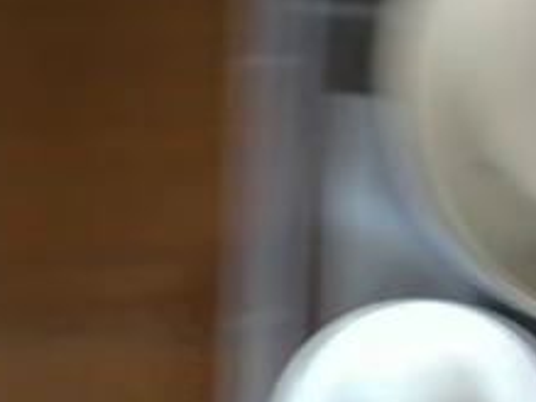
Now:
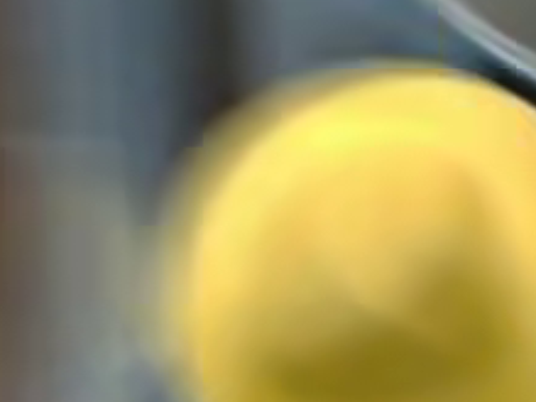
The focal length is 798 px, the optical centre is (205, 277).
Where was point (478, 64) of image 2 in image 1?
[479, 299]
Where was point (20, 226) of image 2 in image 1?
[165, 381]
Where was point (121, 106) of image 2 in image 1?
[244, 306]
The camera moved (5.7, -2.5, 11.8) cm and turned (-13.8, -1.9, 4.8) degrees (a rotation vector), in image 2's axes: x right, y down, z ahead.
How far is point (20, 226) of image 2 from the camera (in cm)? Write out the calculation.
Same point in image 1: (165, 381)
Lens distortion: small
Corrected for the turn = (165, 381) rotated by (13.8, 1.9, -4.8) degrees = (192, 190)
Parallax in x = 192 - 20 = 172 px
Pixels from centre = 192 - 205 = -13 px
Depth = (focal length · move right - pixels from centre · move ahead) / parallax = (798 · 5.7 - (-13) · 11.8) / 172 = (4548.6 - (-153.4)) / 172 = 4702 / 172 = 27.3 cm
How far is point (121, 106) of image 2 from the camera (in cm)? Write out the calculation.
Same point in image 1: (244, 306)
Lens distortion: small
Corrected for the turn = (244, 306) rotated by (13.8, 1.9, -4.8) degrees = (266, 107)
Parallax in x = 266 - 121 = 145 px
Pixels from centre = 266 - 205 = 61 px
Depth = (focal length · move right - pixels from centre · move ahead) / parallax = (798 · 5.7 - 61 · 11.8) / 145 = (4548.6 - 719.8) / 145 = 3828.8 / 145 = 26.4 cm
